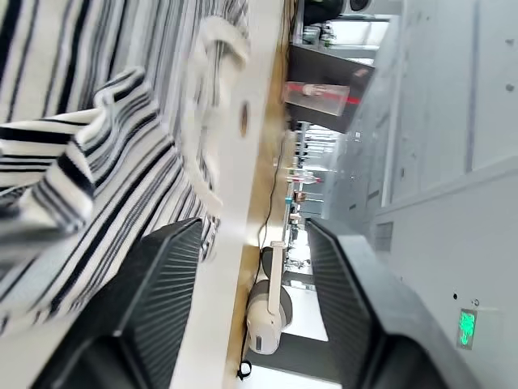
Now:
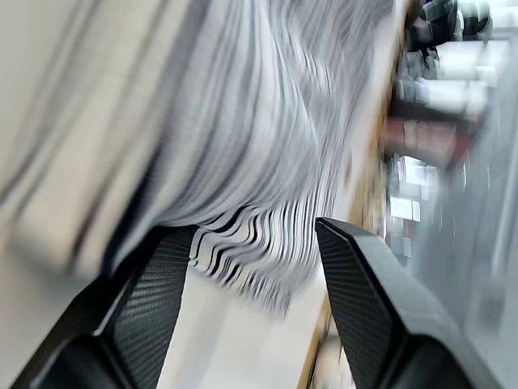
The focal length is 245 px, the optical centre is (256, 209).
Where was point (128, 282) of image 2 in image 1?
on the gripper
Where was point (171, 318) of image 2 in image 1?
on the gripper
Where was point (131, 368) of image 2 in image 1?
on the gripper
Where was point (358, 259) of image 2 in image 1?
on the gripper
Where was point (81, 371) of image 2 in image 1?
on the gripper
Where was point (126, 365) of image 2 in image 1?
on the gripper
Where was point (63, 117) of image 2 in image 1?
out of view
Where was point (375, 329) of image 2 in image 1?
on the gripper
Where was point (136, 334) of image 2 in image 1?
on the gripper
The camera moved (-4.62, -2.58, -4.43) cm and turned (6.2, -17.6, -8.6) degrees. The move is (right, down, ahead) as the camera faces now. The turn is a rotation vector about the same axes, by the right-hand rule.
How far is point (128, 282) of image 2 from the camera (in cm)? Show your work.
In image 1: it moves with the camera, so can't triangulate
Estimated depth ≈ 6.2 cm
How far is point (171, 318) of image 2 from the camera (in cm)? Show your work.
In image 1: it moves with the camera, so can't triangulate
Estimated depth ≈ 8.2 cm
